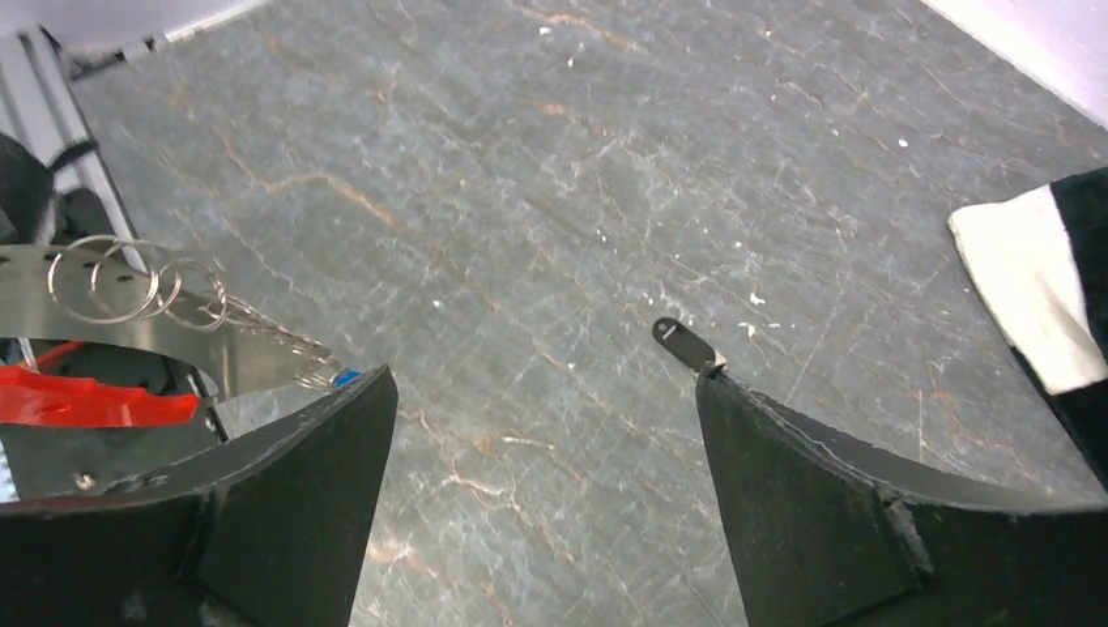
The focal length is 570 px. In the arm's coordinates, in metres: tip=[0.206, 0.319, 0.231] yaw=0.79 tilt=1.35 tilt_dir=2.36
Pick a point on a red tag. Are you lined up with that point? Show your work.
Red tag: pixel (43, 401)
Going straight down, the gripper lands at: (550, 502)
Offset right in the image ≈ -0.165 m
Offset up in the image ≈ 0.005 m
Image right, in the arm's axes = (cos(yaw), sin(yaw)) = (cos(0.79), sin(0.79)) = (0.704, 0.710)
Image up, in the arm's axes = (-sin(yaw), cos(yaw)) = (-0.710, 0.704)
Move = offset right * image right + offset up * image up = -0.165 * (0.704, 0.710) + 0.005 * (-0.710, 0.704) = (-0.120, -0.114) m
New position = tip + move = (0.206, 0.319) + (-0.120, -0.114) = (0.086, 0.205) m
Distance to move = sqrt((-0.120)^2 + (-0.114)^2) = 0.166 m
Lined up (within 0.02 m)? 0.166 >= 0.02, so no
